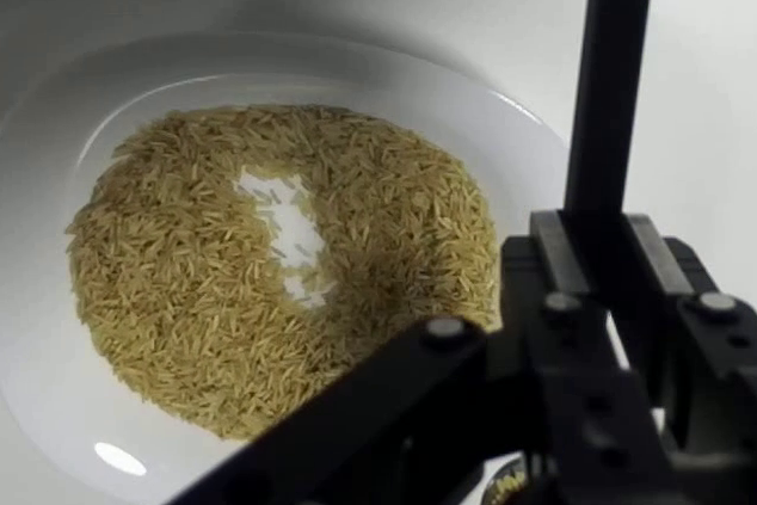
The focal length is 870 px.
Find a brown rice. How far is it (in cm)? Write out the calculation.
Pixel: (186, 295)
Endpoints: (88, 331), (462, 160)
Span in the image = sqrt((462 - 88)**2 + (331 - 160)**2) = 411 px
Real span ~ 15.6 cm
Depth = focal length * real span / span in the image = 870 * 15.6 / 411 = 33.0 cm
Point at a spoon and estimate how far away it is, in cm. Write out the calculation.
Pixel: (614, 71)
Endpoints: (579, 75), (639, 83)
Span in the image = sqrt((639 - 579)**2 + (83 - 75)**2) = 61 px
Real span ~ 1.1 cm
Depth = focal length * real span / span in the image = 870 * 1.1 / 61 = 15.7 cm
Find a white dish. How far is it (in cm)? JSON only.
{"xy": [30, 321], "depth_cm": 31.8}
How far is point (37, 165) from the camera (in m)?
0.29
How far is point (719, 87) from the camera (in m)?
0.32
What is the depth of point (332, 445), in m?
0.10
